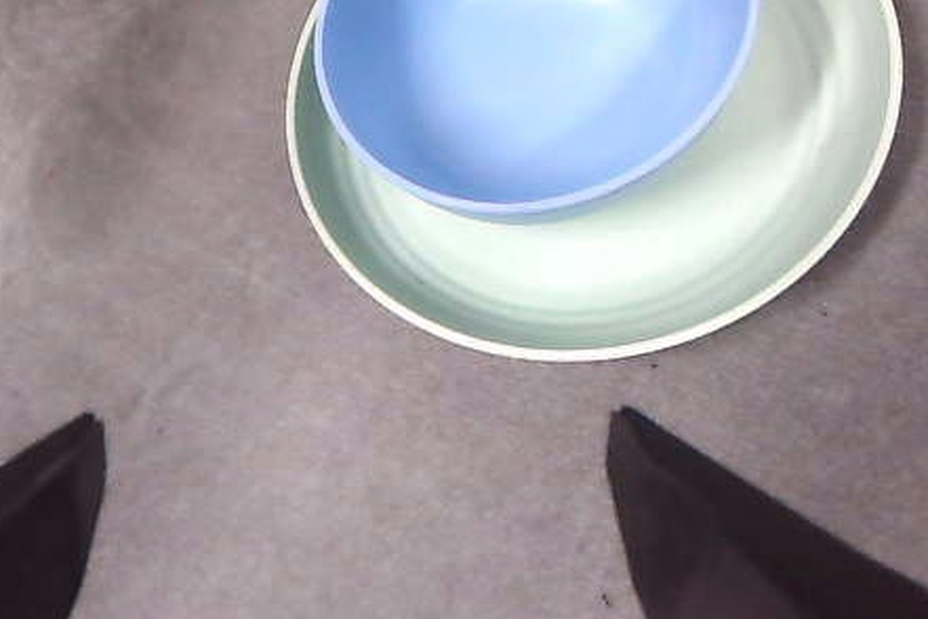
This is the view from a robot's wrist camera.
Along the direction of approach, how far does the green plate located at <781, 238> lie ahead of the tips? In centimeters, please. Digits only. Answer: 16.3
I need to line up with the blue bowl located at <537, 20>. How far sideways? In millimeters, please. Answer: 68 right
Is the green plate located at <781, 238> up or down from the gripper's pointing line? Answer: down
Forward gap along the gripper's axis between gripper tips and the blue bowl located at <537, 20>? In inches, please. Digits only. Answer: 10.0
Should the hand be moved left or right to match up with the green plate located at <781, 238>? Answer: right
